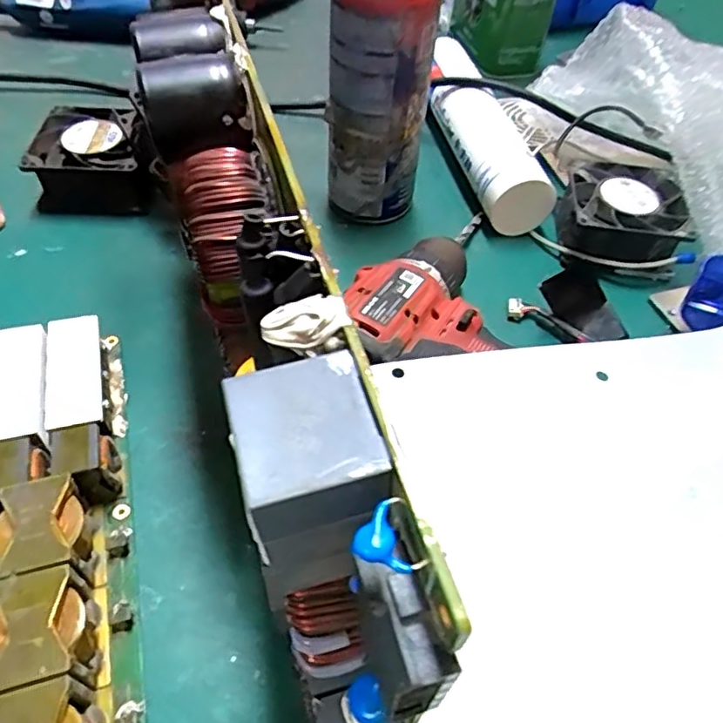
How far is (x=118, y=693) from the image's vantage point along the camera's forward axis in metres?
0.243

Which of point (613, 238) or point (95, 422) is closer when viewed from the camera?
point (95, 422)

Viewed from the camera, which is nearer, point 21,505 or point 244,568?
point 21,505

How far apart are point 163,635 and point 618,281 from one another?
0.358 meters

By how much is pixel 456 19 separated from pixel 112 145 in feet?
1.270

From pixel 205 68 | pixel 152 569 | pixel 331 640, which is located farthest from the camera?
pixel 152 569

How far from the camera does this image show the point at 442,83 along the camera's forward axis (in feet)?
1.611

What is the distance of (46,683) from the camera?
0.699ft

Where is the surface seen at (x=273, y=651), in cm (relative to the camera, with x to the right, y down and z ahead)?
(-3.8, 12.7, 26.1)

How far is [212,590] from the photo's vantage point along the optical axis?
27.5 cm

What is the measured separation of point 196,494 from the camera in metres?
0.305

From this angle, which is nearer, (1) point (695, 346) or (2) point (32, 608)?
(2) point (32, 608)

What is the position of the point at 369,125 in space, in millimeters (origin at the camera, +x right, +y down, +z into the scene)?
(5, -149, 375)

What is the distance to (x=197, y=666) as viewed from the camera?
25.3 cm

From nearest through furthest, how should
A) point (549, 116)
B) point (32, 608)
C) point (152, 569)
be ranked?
point (32, 608) < point (152, 569) < point (549, 116)

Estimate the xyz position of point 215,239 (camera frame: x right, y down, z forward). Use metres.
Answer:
(-0.039, -0.033, 0.159)

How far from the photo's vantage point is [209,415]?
1.091 feet

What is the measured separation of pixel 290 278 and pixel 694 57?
16.43 inches

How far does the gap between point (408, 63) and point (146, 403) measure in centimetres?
25.2

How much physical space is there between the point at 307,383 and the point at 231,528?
21.1 cm

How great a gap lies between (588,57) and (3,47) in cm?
55.1

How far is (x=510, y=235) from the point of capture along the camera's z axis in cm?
44.3

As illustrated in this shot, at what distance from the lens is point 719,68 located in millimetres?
408
